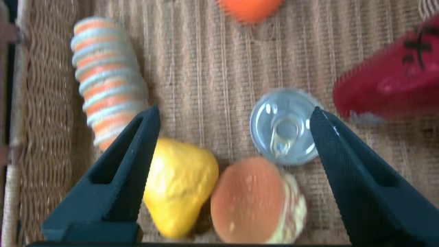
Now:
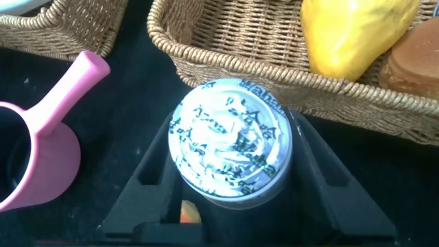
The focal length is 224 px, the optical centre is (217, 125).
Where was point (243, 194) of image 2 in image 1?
out of view
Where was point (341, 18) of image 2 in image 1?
[152, 204]
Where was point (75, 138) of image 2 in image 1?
out of view
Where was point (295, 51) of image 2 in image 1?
hidden
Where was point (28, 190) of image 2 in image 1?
out of view
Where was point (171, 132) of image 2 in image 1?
out of view
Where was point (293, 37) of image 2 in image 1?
hidden
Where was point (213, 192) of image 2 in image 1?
out of view
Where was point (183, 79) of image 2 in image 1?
hidden
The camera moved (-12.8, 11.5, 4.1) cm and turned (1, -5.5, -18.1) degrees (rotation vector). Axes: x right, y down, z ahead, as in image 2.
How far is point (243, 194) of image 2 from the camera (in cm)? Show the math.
Match in image 1: out of view, so can't triangulate
Depth ≈ 8.4 cm
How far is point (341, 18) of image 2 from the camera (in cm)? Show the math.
Match in image 1: (152, 204)
Lens distortion: small
Without the rotation = (152, 204) rotated by (-1, 5.5, 18.1) degrees = (153, 186)
Shift in x = 153 − 341 = -188 px
Pixels from centre = 153 − 217 = -64 px
Depth = (focal length × move right − pixels from centre × move ahead) ÷ shift = (224 × (-12.8) − (-64) × 4.1) ÷ (-188) = (-2867.2 − (-262.4)) ÷ (-188) = -2604.8 ÷ (-188) = 13.9 cm
